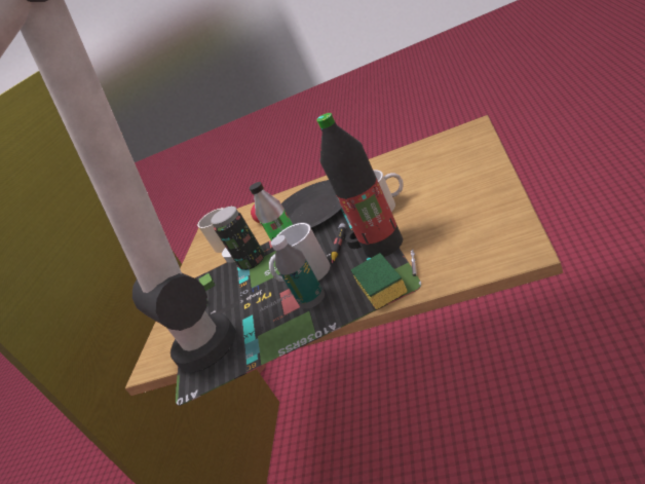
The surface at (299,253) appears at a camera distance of 1.1 meters.
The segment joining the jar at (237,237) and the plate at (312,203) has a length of 0.3 meters.
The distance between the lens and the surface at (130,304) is 1.5 meters.
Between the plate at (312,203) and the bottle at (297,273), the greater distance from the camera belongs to the plate.
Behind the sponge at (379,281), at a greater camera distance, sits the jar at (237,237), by 0.3 meters.
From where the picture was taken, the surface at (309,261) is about 1.2 meters away.
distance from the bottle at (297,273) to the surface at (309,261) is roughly 0.1 meters
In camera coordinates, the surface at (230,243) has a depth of 1.3 meters.
